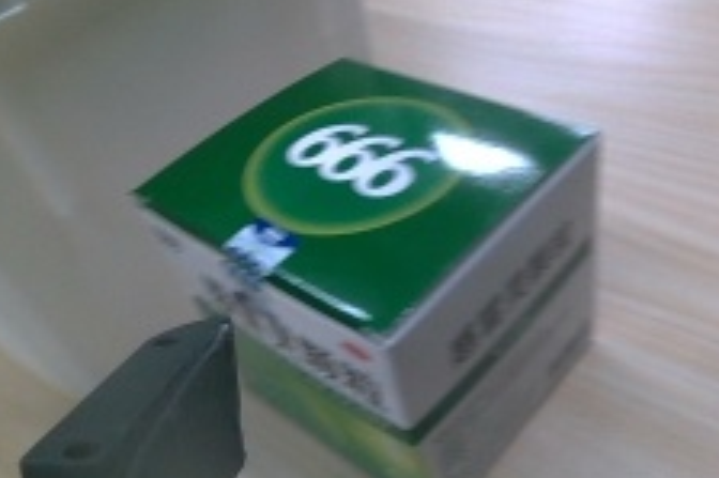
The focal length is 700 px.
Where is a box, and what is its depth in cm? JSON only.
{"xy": [373, 219], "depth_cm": 14.8}
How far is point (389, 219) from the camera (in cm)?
14.7
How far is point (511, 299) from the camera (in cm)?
15.7
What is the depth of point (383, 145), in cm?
16.5
